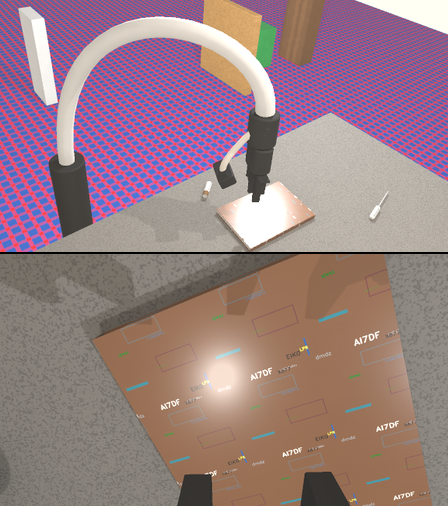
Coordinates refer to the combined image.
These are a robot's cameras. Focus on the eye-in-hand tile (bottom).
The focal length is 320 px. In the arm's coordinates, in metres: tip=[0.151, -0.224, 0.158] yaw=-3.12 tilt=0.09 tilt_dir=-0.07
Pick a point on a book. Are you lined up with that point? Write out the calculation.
Book: at (279, 383)
Spot straight below the gripper: (253, 378)
Gap right in the image ≈ 0.013 m
Gap up in the image ≈ -0.002 m
Image right, in the arm's axes = (cos(yaw), sin(yaw)) = (cos(-3.12), sin(-3.12)) = (-1.000, -0.022)
Image up, in the arm's axes = (-sin(yaw), cos(yaw)) = (0.022, -1.000)
Move = gap right × image right + gap up × image up = 0.013 × (-1.000, -0.022) + (-0.002) × (0.022, -1.000) = (-0.013, 0.002) m
Goal = tip + move = (0.151, -0.224) + (-0.013, 0.002) = (0.138, -0.222) m
Distance to move = √((-0.013)² + 0.002²) = 0.013 m
Lined up (within 0.02 m)? 0.013 < 0.02, so yes
